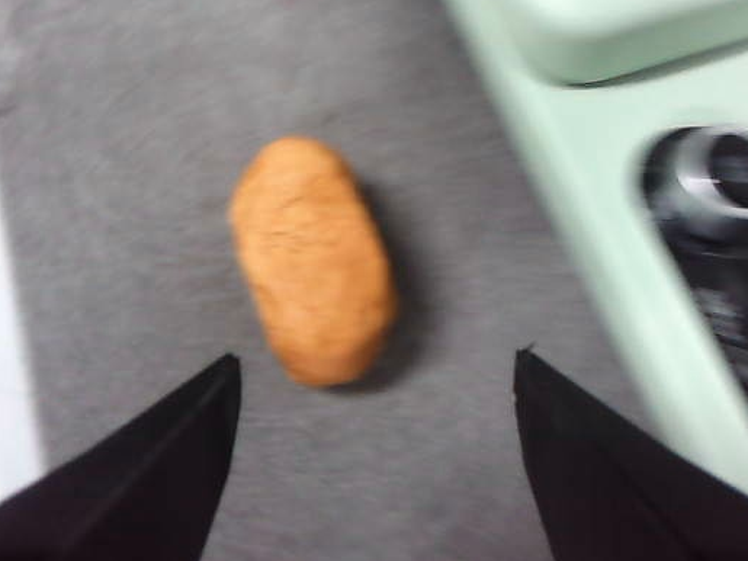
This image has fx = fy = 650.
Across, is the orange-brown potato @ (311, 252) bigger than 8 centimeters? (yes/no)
No.
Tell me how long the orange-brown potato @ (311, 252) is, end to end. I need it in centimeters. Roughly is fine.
About 9 centimeters.
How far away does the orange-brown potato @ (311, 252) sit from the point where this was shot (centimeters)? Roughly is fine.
Estimated at 22 centimeters.
